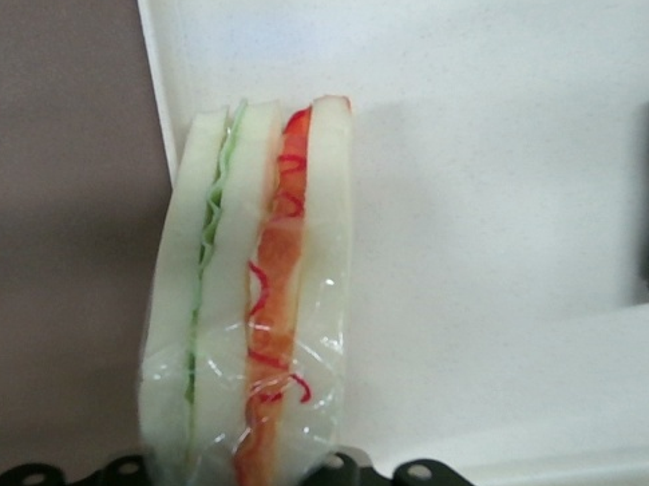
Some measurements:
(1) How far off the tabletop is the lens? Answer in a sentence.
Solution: The camera is at 18.8 cm.
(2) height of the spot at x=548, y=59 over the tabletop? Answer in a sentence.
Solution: Its height is 0.0 cm.
